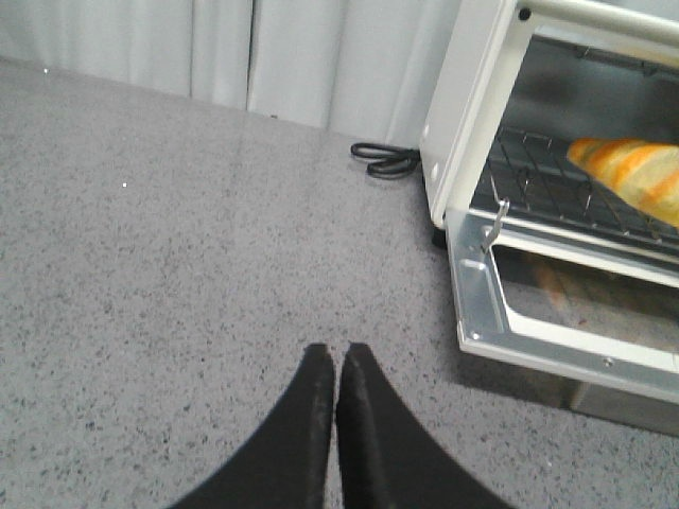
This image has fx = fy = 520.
Under 300 mm from the camera, the spot at <278, 115>? Write 1 for yes and 0 for no.

0

Say the depth of the spot at <180, 222>.

398 mm from the camera.

Estimate how far from the lens the spot at <366, 212> is.

The depth is 480 mm.

Has the spot at <348, 29> got more than 800 mm of space between it and the camera? Write 1 for yes and 0 for no.

0

Tell me if the spot at <590, 146> is nearer to the camera than 930 mm. Write 1 for yes and 0 for no.

1

Check which of the spot at <582, 229> and the spot at <434, 387> is farther from the camera.

The spot at <582, 229> is the farther one.

